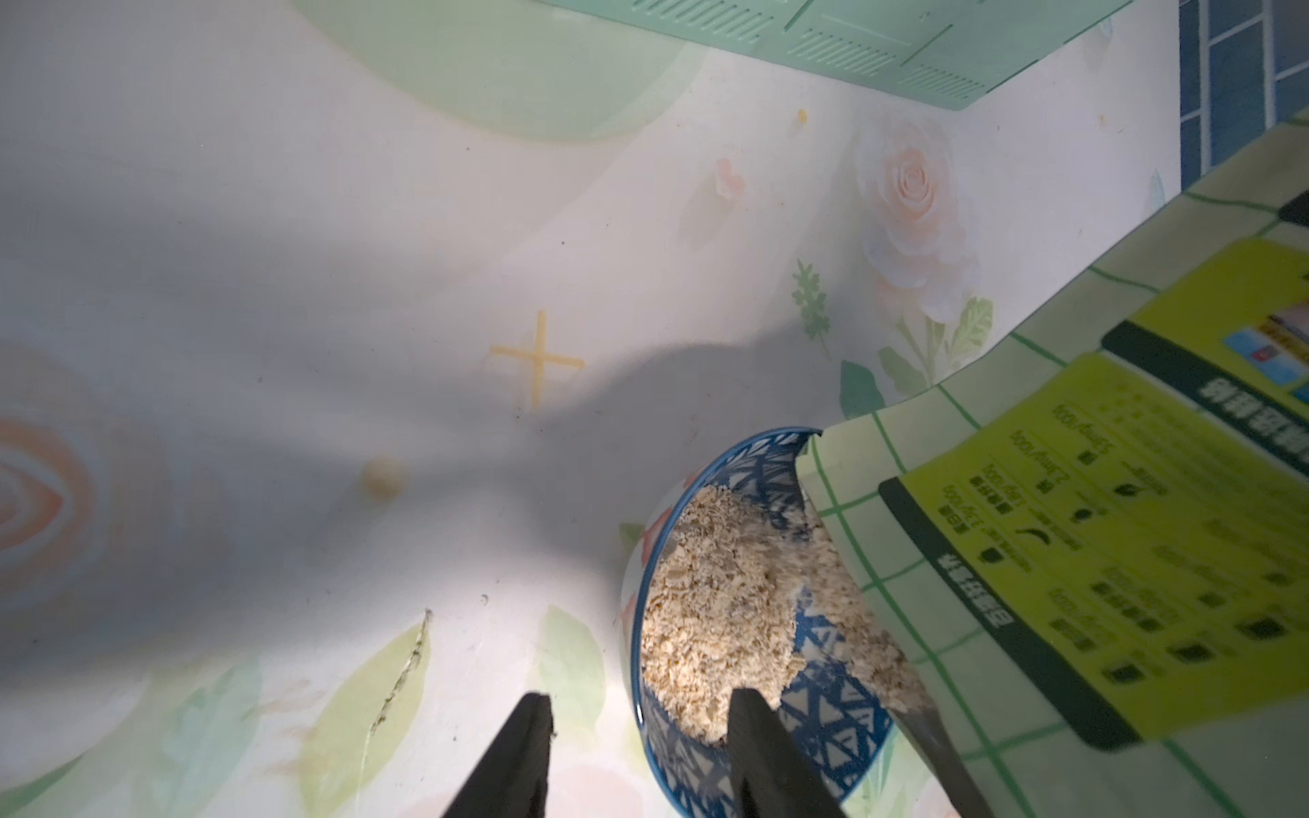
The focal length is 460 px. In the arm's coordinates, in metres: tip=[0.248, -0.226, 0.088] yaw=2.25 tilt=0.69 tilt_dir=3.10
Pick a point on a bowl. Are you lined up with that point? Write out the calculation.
Bowl: at (834, 717)
Spot straight below the gripper: (536, 594)
Gap right in the image ≈ 0.104 m
Gap up in the image ≈ -0.047 m
Image right, in the arm's axes = (cos(yaw), sin(yaw)) = (cos(2.25), sin(2.25)) = (-0.628, 0.778)
Image up, in the arm's axes = (-sin(yaw), cos(yaw)) = (-0.778, -0.628)
Move = gap right × image right + gap up × image up = 0.104 × (-0.628, 0.778) + (-0.047) × (-0.778, -0.628) = (-0.029, 0.110) m
Target = tip + move = (0.248, -0.226) + (-0.029, 0.110) = (0.219, -0.116) m
Length of the move = √((-0.029)² + 0.110²) = 0.114 m
Lined up (within 0.02 m)? 0.114 ≥ 0.02, so no
